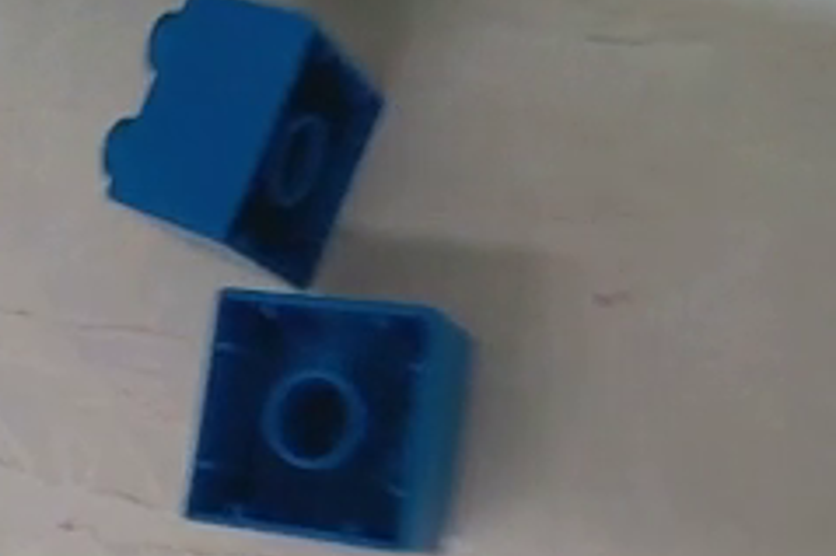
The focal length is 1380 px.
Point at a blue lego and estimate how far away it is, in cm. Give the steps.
Position in the image: (337, 396)
Endpoints: (314, 535), (350, 303)
Span in pixels = sqrt((350 - 314)**2 + (535 - 303)**2) = 235 px
Real span ~ 3.1 cm
Depth = focal length * real span / span in pixels = 1380 * 3.1 / 235 = 18.2 cm
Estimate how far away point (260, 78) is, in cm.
17.8
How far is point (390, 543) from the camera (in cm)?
17.5
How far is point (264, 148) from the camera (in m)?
0.178
